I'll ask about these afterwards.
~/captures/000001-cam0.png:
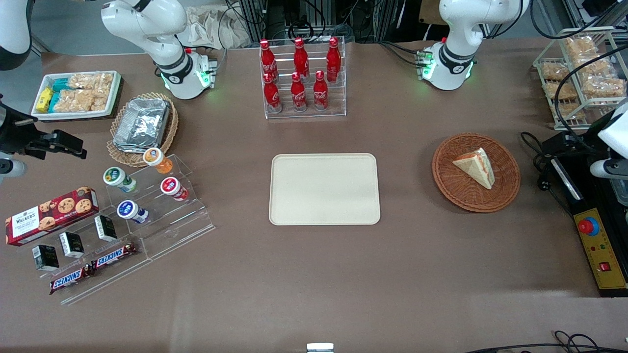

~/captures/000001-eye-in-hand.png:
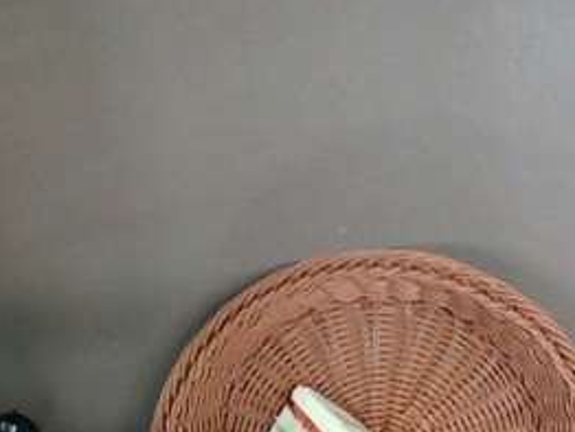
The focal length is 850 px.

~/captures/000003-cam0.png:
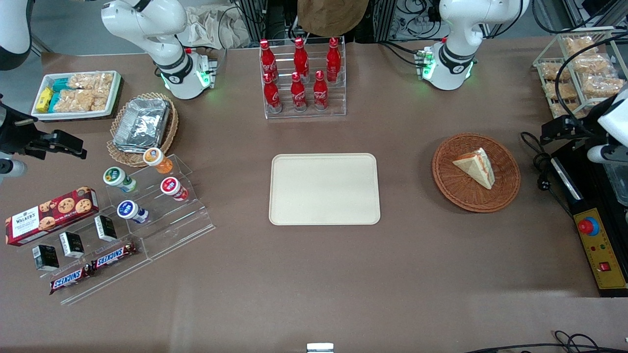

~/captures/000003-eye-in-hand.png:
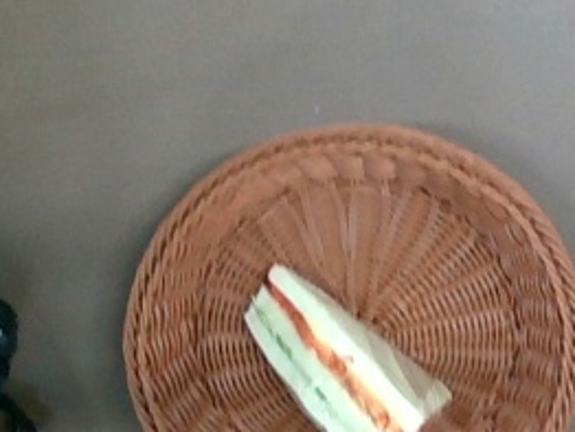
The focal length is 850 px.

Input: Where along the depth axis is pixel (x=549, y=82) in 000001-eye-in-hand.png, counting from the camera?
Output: 21 in.
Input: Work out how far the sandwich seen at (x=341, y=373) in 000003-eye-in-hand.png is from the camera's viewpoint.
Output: 19 in.
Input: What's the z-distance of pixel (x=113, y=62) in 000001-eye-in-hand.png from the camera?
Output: 22 in.
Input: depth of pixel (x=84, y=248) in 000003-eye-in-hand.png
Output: 23 in.
